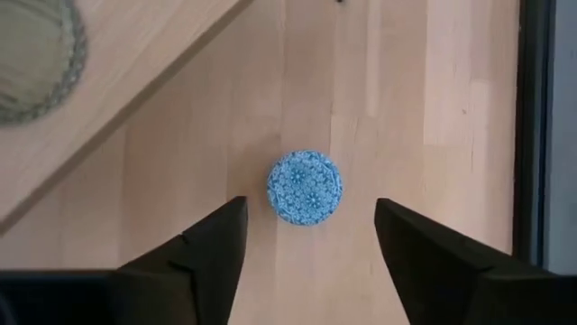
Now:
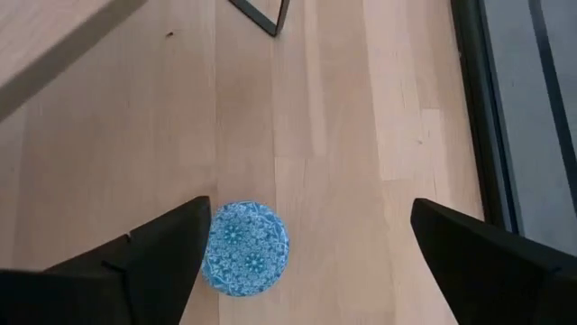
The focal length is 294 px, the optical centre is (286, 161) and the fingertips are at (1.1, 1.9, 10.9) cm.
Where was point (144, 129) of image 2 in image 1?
[222, 83]
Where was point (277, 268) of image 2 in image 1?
[331, 206]
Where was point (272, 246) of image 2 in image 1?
[328, 189]
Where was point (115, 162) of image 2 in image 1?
[198, 110]
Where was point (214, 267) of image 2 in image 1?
[281, 200]
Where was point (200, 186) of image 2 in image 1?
[266, 136]
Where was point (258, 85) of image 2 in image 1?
[322, 48]
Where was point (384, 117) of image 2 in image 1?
[434, 86]
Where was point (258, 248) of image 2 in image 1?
[317, 189]
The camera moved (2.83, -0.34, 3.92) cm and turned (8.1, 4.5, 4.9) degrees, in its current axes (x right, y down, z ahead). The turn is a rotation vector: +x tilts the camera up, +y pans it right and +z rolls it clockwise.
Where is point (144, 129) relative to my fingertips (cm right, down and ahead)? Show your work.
Match in image 1: (222, 83)
Lens distortion: small
Corrected for the turn = (222, 83) rotated by (-8.1, -4.5, -4.9) degrees = (195, 132)
Disparity in x = 195 − 144 = 51 px
Pixels from centre = 195 − 286 = -91 px
Depth = (focal length × move right − pixels from centre × move ahead) / disparity = (294 × 2.83 − (-91) × 3.92) / 51 = (832.02 − (-356.72)) / 51 = 1188.74 / 51 = 23.3 cm
Right of the camera = (x − centre x) × depth / focal length = (144 − 286) × 23.3 / 294 = -11.3 cm
Down from the camera = (y − centre y) × depth / focal length = (129 − 161) × 23.3 / 294 = -2.5 cm
From the fingertips = (right, down, depth) − fingertips = (-11.3, -2.5, 23.3) − (1.1, 1.9, 10.9) = (-12.4, -4.4, 12.4) cm
Would closing now pinch that exact spot? no
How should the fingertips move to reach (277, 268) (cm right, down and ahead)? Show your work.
Match in image 1: (331, 206)
Lens distortion: small
Corrected for the turn = (331, 206) rotated by (-8.1, -4.5, -4.9) degrees = (314, 246)
Disparity in x = 314 − 277 = 37 px
Pixels from centre = 314 − 286 = 28 px
Depth = (focal length × move right − pixels from centre × move ahead) / disparity = (294 × 2.83 − 28 × 3.92) / 37 = (832.02 − 109.76) / 37 = 722.26 / 37 = 19.5 cm
Right of the camera = (x − centre x) × depth / focal length = (277 − 286) × 19.5 / 294 = -0.6 cm
Down from the camera = (y − centre y) × depth / focal length = (268 − 161) × 19.5 / 294 = 7.1 cm
From the fingertips = (right, down, depth) − fingertips = (-0.6, 7.1, 19.5) − (1.1, 1.9, 10.9) = (-1.7, 5.2, 8.6) cm
Would closing now pinch that exact spot? no
